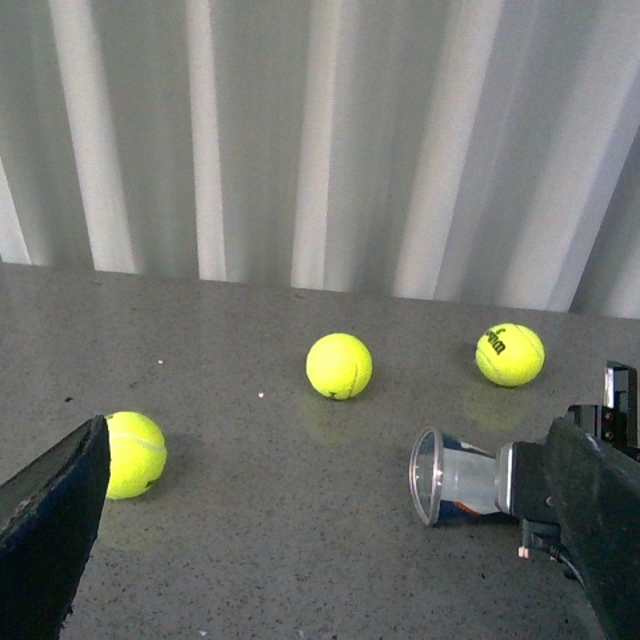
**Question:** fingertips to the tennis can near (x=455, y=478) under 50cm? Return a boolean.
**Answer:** true

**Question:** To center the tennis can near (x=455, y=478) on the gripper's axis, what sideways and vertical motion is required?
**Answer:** right by 12.3cm, then down by 21.8cm

